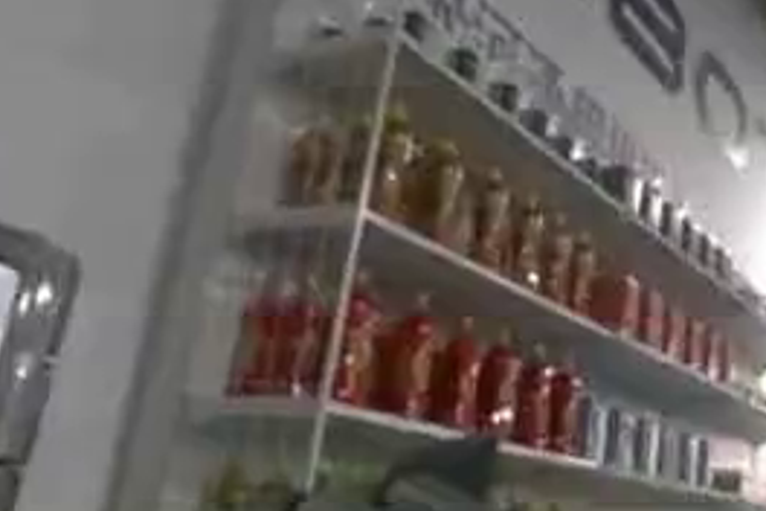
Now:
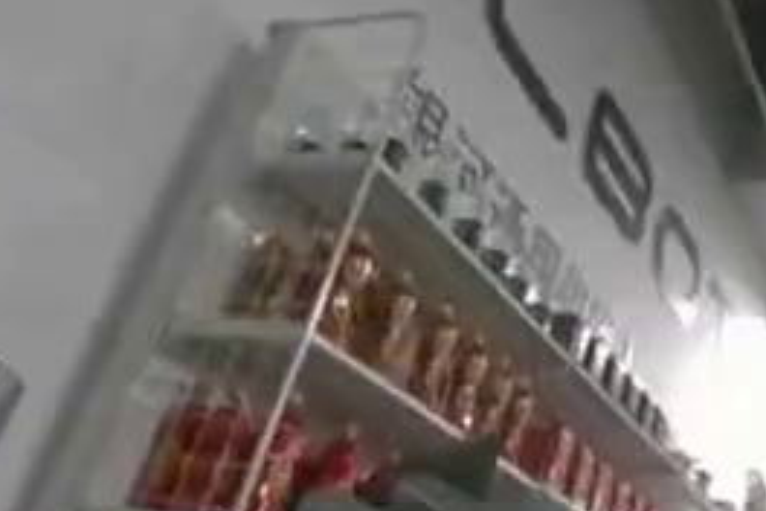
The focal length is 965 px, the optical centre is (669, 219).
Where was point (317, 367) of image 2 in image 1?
[377, 243]
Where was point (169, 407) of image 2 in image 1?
[247, 299]
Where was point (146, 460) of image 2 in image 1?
[235, 350]
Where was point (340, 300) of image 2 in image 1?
[388, 176]
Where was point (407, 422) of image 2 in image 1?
[475, 287]
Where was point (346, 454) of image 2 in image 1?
[420, 325]
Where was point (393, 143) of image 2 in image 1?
[412, 16]
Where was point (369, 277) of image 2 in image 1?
[414, 153]
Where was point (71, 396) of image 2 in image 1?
[154, 302]
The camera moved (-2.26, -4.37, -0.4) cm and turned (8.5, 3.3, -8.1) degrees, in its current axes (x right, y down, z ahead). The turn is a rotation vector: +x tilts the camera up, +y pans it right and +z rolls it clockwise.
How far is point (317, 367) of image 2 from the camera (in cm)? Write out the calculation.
Match in image 1: (377, 243)
Lens distortion: small
With the camera's turn undone = (377, 243) rotated by (-8.5, -3.3, 8.1) degrees = (301, 342)
Parallax in y = 342 - 367 = -25 px
Pixels from centre = 342 - 219 = 123 px
Depth = (focal length * move down - pixels from centre * move ahead) / parallax = (965 * (-4.37) - 123 * (-0.4)) / (-25) = (-4217.05 - (-49.2)) / (-25) = -4167.85 / (-25) = 166.7 cm
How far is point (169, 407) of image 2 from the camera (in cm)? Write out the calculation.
Match in image 1: (247, 299)
Lens distortion: small
With the camera's turn undone = (247, 299) rotated by (-8.5, -3.3, 8.1) degrees = (152, 382)
Parallax in y = 382 - 407 = -25 px
Pixels from centre = 382 - 219 = 163 px
Depth = (focal length * move down - pixels from centre * move ahead) / parallax = (965 * (-4.37) - 163 * (-0.4)) / (-25) = (-4217.05 - (-65.2)) / (-25) = -4151.85 / (-25) = 166.1 cm
